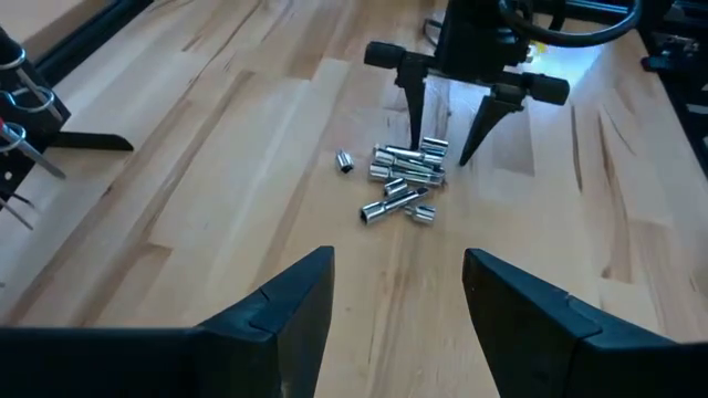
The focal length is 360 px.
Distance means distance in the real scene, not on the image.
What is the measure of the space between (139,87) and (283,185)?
0.750 feet

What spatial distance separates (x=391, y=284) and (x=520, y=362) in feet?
0.72

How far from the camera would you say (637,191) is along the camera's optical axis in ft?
1.20

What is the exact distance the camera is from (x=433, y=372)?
254 millimetres

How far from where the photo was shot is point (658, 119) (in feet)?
1.43

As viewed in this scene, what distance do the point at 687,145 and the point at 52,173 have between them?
0.67m

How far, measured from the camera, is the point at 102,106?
1.283 feet

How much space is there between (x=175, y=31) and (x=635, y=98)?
0.62 meters

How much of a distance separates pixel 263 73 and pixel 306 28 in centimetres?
12.0

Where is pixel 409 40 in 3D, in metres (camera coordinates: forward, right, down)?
(0.505, 0.074, -0.230)

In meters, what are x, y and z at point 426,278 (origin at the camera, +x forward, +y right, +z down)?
(0.296, 0.057, 0.062)

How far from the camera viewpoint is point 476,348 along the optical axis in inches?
10.43

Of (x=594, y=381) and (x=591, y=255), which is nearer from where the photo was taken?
(x=594, y=381)

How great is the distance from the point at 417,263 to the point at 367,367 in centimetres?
9.3

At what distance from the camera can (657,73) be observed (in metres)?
0.49

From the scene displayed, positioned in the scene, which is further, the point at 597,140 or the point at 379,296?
the point at 597,140

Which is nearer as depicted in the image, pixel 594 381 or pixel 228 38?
pixel 594 381

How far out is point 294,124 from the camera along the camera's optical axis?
39.2cm

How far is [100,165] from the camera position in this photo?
0.34 metres

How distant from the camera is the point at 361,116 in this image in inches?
15.95

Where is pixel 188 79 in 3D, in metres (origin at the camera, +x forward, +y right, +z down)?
(0.427, -0.202, -0.148)

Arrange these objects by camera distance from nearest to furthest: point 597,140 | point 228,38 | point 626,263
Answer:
point 626,263
point 597,140
point 228,38

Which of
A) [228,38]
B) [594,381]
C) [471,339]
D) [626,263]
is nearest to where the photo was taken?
[594,381]
